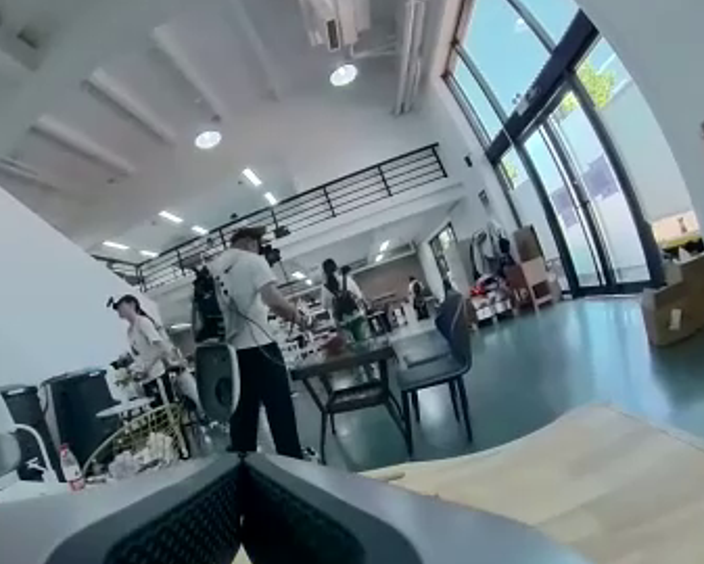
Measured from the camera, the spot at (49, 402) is 188.8 centimetres away.
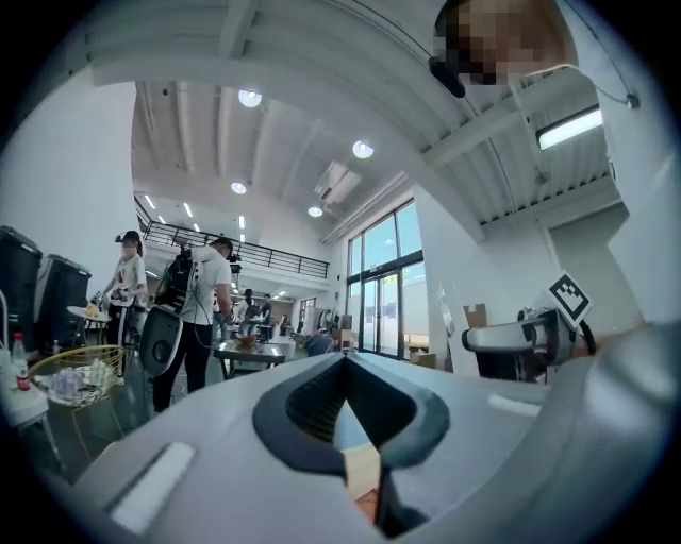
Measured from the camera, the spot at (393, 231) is 462.9 centimetres away.
